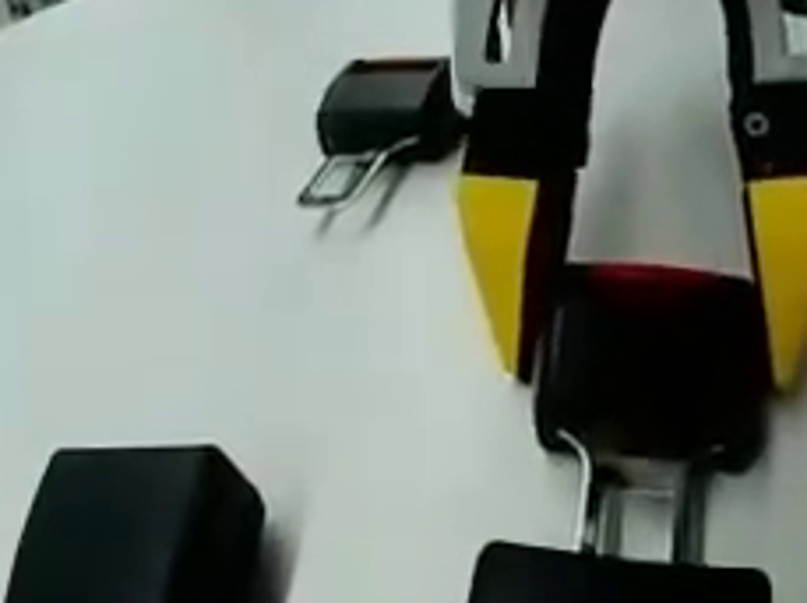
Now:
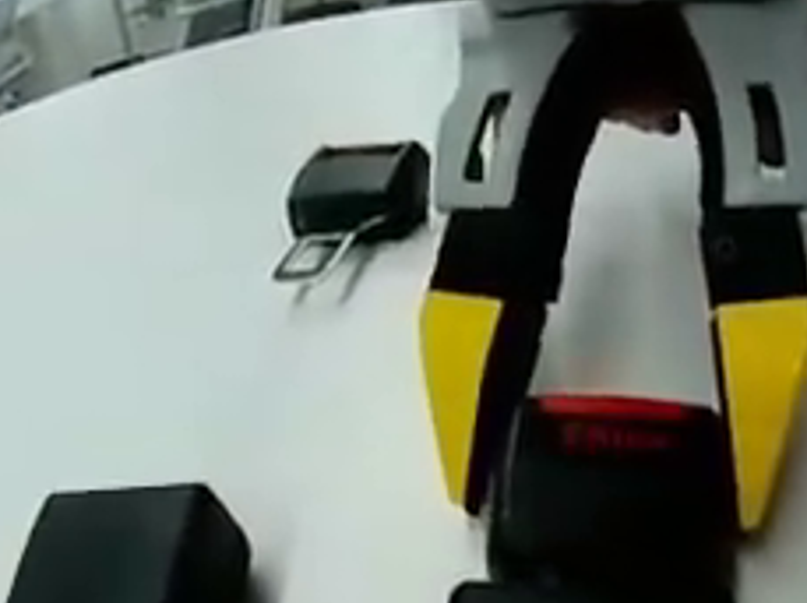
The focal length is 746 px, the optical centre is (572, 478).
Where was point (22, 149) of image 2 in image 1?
[47, 56]
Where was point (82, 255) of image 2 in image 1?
[103, 170]
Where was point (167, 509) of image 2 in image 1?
[176, 472]
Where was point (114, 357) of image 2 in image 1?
[131, 284]
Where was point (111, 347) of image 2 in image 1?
[128, 272]
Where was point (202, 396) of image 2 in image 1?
[221, 329]
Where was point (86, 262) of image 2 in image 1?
[106, 178]
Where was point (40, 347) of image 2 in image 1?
[56, 270]
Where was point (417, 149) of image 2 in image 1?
[456, 65]
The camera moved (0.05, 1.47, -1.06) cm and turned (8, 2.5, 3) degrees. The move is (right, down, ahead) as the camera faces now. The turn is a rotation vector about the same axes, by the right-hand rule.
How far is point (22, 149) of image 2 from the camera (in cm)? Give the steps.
In image 1: (47, 56)
Lens distortion: too large to triangulate
Depth by eye: about 42.8 cm
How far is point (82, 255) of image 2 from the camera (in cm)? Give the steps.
In image 1: (103, 170)
Lens distortion: too large to triangulate
Depth by eye: about 28.0 cm
